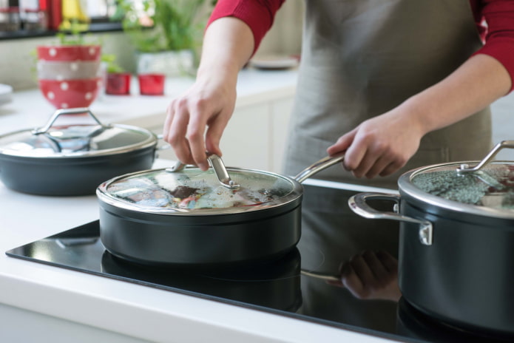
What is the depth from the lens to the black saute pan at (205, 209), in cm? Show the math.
Edge pixels: (101, 241), (342, 155)
Real size across the line of sight ≈ 28.5 cm
Apparent size = √((342 - 101)² + (241 - 155)²) = 256 px
Focal length ≈ 650 px
Depth = focal length · real size / apparent size = 650 · 28.5 / 256 = 72.4 cm
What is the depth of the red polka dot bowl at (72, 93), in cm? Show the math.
Edge pixels: (39, 89), (98, 87)
Real size across the line of sight ≈ 17.9 cm
Apparent size = √((98 - 39)² + (89 - 87)²) = 59 px
Depth = focal length · real size / apparent size = 650 · 17.9 / 59 = 197.2 cm
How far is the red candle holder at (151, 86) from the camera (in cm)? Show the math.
Edge pixels: (138, 83), (164, 83)
Real size across the line of sight ≈ 9.5 cm
Apparent size = 164 - 138 = 26 px
Depth = focal length · real size / apparent size = 650 · 9.5 / 26 = 237.5 cm
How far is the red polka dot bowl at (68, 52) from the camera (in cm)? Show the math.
Edge pixels: (37, 52), (100, 52)
Real size across the line of sight ≈ 19.2 cm
Apparent size = 100 - 37 = 63 px
Depth = focal length · real size / apparent size = 650 · 19.2 / 63 = 198.1 cm
